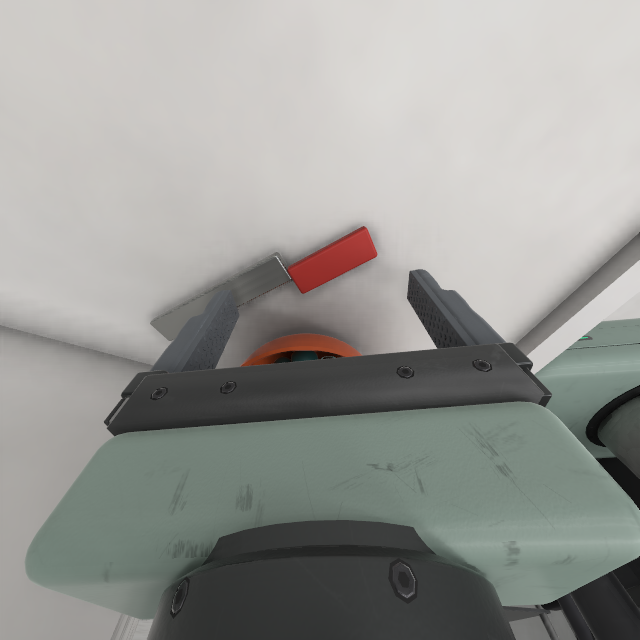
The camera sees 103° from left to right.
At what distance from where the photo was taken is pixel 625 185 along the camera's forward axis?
6.19 inches

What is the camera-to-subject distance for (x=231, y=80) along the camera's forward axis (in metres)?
0.128

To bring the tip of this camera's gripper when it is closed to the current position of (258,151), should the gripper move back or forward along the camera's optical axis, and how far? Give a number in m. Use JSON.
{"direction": "back", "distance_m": 0.019}

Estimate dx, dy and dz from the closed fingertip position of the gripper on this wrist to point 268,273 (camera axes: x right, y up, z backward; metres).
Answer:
(-0.036, 0.016, -0.014)

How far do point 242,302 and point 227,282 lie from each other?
0.018m

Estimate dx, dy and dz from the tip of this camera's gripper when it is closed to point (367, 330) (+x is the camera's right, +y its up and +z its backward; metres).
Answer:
(0.040, -0.026, -0.054)

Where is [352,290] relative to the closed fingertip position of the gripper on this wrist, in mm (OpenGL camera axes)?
(25, 6, -32)

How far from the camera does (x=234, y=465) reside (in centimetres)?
5.3

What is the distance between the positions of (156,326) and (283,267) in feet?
0.378

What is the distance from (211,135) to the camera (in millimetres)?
140

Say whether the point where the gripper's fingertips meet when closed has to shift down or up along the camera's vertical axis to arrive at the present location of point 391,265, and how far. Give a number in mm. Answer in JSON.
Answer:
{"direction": "up", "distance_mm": 23}

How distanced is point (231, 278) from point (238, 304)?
0.069ft

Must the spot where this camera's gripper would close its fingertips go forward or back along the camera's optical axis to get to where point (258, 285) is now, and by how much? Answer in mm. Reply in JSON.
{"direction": "forward", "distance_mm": 20}

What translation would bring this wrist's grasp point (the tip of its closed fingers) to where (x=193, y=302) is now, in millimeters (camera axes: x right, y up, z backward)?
(-95, -4, -26)

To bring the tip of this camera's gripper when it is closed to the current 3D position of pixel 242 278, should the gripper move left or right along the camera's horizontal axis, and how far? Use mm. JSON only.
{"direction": "left", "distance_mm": 55}

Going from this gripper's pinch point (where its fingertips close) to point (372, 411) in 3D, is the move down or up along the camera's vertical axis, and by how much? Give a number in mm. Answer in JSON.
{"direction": "down", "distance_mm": 39}

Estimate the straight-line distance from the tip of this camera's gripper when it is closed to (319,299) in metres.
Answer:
0.036

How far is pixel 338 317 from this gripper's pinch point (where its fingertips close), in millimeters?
50

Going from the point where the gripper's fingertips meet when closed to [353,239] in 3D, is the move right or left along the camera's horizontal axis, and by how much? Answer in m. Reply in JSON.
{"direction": "right", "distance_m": 0.022}

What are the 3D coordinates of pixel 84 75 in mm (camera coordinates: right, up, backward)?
(-117, 121, -126)
